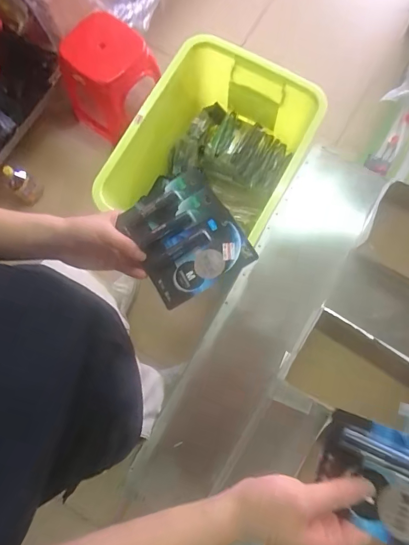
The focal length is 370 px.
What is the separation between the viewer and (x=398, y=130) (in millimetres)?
1487

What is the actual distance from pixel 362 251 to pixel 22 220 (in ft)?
1.970

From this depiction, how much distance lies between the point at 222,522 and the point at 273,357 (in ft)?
1.411

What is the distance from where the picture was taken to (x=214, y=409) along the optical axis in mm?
710

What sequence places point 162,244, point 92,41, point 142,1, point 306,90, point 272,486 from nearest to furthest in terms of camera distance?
point 272,486
point 162,244
point 306,90
point 92,41
point 142,1

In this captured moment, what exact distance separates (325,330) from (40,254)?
1.714 feet

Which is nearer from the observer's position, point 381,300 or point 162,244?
point 162,244

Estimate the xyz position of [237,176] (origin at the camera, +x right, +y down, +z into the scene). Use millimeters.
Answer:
(96, -268, 1061)

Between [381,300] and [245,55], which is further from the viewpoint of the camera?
[245,55]

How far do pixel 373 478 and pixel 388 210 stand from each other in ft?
1.926

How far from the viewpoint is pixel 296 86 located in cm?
87.8

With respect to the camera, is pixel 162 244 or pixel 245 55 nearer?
pixel 162 244

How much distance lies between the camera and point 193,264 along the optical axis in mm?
483

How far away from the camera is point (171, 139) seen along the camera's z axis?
106.9 cm

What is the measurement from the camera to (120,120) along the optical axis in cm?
149.7

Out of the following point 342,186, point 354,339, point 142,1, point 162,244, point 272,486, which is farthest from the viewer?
point 142,1

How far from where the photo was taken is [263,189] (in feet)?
3.477

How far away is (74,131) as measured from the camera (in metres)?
1.724

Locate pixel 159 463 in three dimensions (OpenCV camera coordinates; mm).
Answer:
(-81, 352, 672)

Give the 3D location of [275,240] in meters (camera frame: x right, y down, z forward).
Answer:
(0.146, -0.064, 0.754)

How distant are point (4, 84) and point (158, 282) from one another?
1309 mm

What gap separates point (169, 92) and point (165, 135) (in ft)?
0.360

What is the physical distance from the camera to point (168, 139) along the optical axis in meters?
1.072
